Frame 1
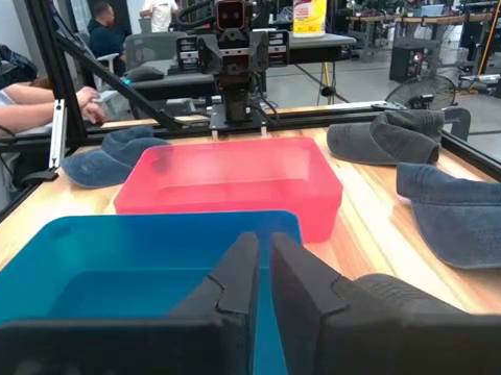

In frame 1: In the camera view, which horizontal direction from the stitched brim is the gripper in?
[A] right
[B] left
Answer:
[B] left
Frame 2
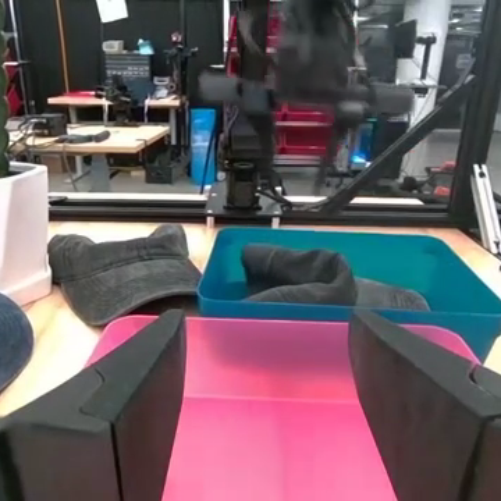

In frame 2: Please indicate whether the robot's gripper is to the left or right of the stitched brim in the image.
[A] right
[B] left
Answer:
[A] right
